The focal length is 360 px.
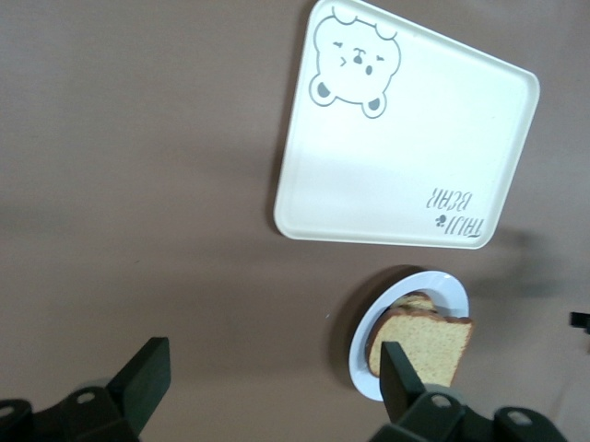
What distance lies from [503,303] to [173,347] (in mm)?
575

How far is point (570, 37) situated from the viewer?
523 millimetres

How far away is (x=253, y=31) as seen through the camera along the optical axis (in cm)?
35.1

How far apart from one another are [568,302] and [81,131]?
0.910m

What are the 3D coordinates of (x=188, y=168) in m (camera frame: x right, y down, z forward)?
(-0.111, -0.058, 0.364)

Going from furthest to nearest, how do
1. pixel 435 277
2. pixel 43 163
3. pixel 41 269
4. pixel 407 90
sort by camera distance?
pixel 435 277 → pixel 407 90 → pixel 41 269 → pixel 43 163

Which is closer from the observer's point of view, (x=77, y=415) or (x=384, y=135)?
(x=77, y=415)

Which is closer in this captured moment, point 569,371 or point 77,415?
point 77,415

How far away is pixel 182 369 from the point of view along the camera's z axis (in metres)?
0.427

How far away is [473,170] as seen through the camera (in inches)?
20.51

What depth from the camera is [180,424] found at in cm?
44.9

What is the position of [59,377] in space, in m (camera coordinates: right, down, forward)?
(-0.250, 0.160, 0.372)

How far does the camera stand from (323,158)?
419 mm

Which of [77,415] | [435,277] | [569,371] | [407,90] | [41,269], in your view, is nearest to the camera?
[77,415]

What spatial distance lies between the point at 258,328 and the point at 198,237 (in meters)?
0.147

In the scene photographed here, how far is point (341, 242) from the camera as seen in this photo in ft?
1.531

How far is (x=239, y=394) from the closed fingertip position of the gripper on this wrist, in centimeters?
35.5

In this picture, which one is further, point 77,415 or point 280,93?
point 280,93

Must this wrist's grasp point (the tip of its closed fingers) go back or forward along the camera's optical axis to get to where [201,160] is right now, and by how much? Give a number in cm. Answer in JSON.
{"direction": "forward", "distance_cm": 20.2}

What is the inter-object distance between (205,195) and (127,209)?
7.7 cm

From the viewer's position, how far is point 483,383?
0.705m

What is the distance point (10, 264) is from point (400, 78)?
45.4cm

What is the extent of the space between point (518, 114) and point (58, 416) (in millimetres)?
616

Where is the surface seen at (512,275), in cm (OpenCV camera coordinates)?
(38.5, 9.1, 63.8)

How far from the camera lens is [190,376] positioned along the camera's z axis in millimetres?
434

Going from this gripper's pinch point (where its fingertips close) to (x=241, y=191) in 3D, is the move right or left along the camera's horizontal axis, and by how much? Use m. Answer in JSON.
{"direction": "left", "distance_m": 0.052}

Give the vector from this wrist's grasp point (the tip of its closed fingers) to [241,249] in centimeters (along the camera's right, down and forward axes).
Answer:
(-5.5, -3.4, 24.9)
